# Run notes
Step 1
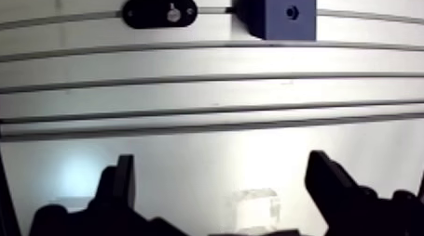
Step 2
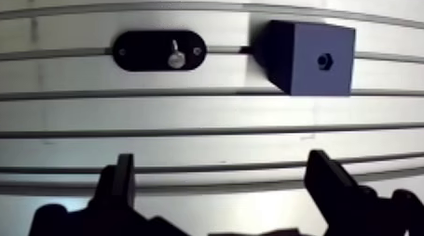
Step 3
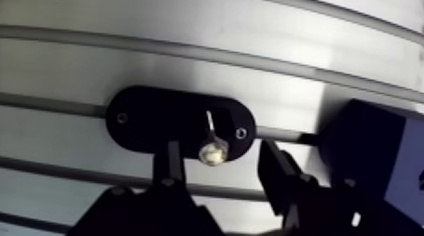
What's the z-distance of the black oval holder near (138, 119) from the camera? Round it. Around 0.24 m.
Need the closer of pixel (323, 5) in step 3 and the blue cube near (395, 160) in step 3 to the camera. The blue cube near (395, 160) in step 3.
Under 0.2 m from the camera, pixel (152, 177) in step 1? No.
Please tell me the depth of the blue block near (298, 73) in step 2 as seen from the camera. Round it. Around 0.36 m.
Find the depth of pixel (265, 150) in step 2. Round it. Around 0.46 m.
